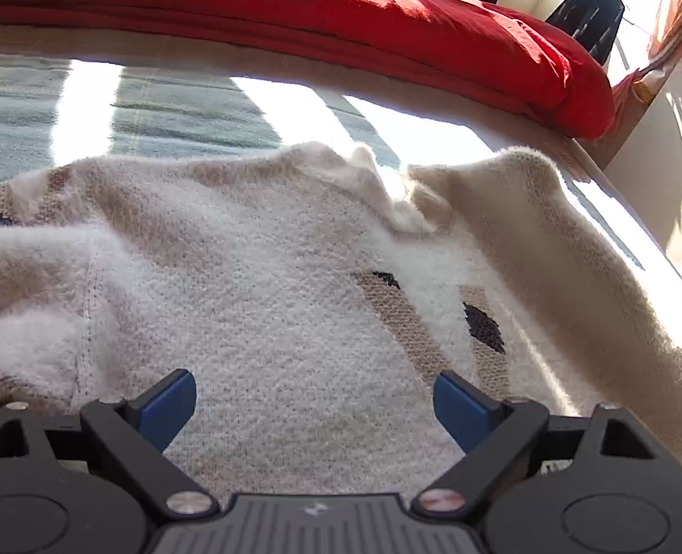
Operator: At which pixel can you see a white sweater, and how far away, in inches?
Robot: x=263, y=278, 9.2 inches
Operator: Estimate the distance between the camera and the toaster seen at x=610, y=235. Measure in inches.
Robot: not in view
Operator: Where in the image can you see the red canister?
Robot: red canister not found
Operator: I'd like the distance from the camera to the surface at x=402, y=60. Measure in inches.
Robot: 23.9
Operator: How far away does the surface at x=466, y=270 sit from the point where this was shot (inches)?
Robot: 12.3
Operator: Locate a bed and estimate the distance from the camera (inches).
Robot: x=32, y=128, 10.4 inches
